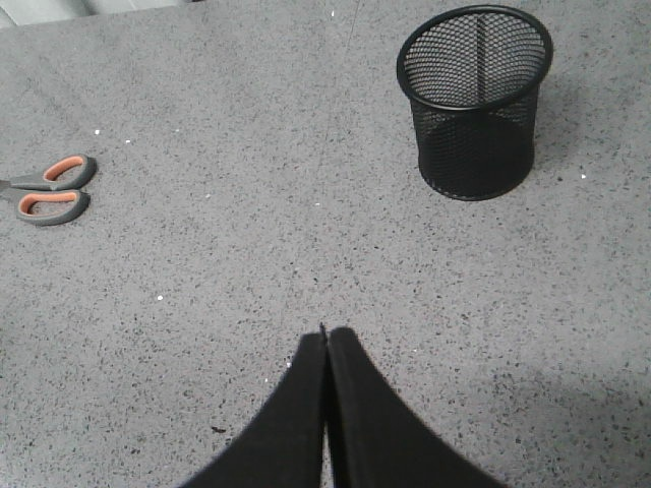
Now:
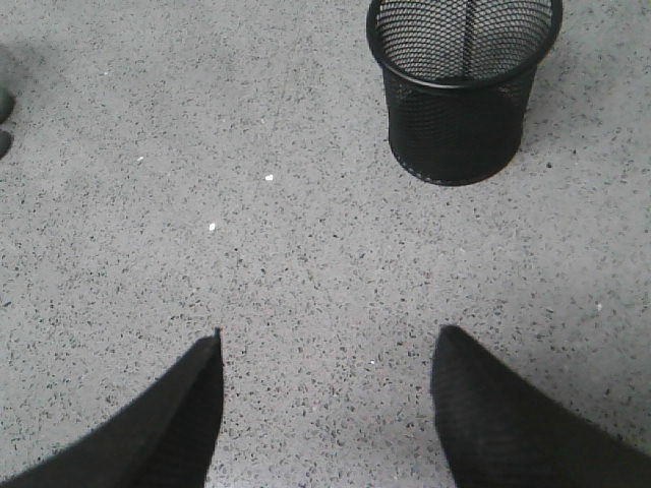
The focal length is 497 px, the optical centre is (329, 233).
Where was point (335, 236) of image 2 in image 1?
[376, 247]
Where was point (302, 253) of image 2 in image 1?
[349, 263]
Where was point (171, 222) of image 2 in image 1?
[235, 244]
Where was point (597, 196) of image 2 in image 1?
[604, 201]
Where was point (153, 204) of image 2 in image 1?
[220, 231]
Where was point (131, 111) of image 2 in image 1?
[200, 158]
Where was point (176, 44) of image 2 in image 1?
[235, 104]
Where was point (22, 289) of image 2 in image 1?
[111, 305]
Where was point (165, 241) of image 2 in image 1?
[231, 260]
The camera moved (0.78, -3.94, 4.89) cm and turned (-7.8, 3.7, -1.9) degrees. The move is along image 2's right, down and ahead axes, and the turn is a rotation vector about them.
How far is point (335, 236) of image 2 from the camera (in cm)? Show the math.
In image 1: (376, 247)
Lens distortion: small
Without the rotation = (376, 247) rotated by (7.8, -3.7, 1.9) degrees = (345, 180)
Parallax in y = 180 - 236 = -56 px
Pixels from centre = 180 - 233 = -53 px
Depth = (focal length × move down - pixels from centre × move ahead) / parallax = (497 × (-3.94) - (-53) × 4.89) / (-56) = (-1958.18 - (-259.17)) / (-56) = -1699.01 / (-56) = 30.3 cm
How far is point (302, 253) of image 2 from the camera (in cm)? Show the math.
In image 1: (349, 263)
Lens distortion: small
Without the rotation = (349, 263) rotated by (7.8, -3.7, 1.9) degrees = (317, 195)
Parallax in y = 195 - 253 = -58 px
Pixels from centre = 195 - 233 = -38 px
Depth = (focal length × move down - pixels from centre × move ahead) / parallax = (497 × (-3.94) - (-38) × 4.89) / (-58) = (-1958.18 - (-185.82)) / (-58) = -1772.36 / (-58) = 30.6 cm
